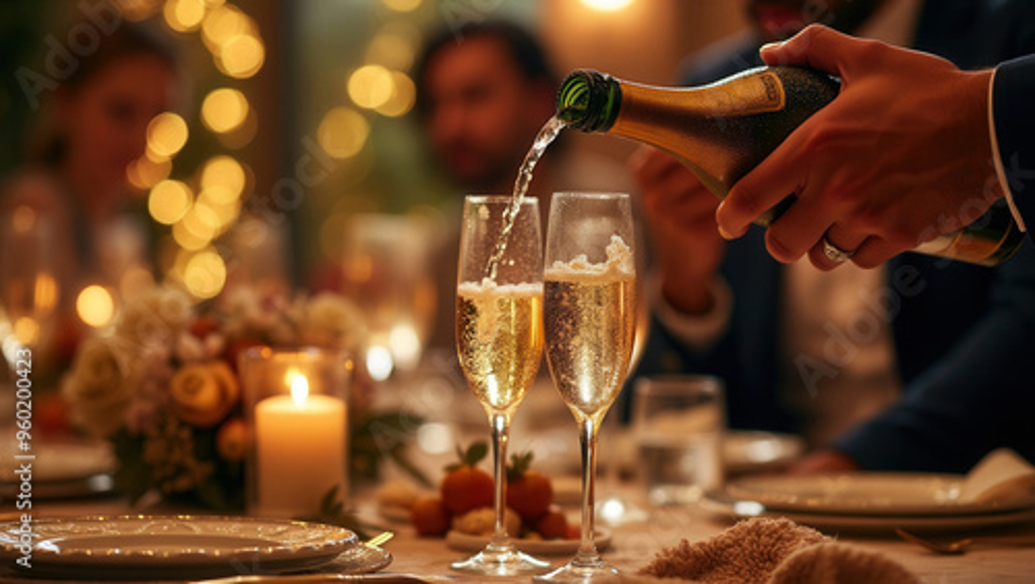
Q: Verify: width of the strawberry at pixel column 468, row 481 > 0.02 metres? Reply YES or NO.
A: YES
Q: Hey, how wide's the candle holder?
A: ~0.07 metres
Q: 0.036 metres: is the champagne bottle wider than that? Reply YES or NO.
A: YES
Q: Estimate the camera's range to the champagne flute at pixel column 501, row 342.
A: ~1.16 metres
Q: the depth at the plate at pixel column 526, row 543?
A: ~1.21 metres
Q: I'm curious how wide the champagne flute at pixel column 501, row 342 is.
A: ~0.05 metres
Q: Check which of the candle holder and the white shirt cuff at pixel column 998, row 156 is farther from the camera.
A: The candle holder
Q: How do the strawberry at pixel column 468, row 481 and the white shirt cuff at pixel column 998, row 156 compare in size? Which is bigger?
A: The white shirt cuff
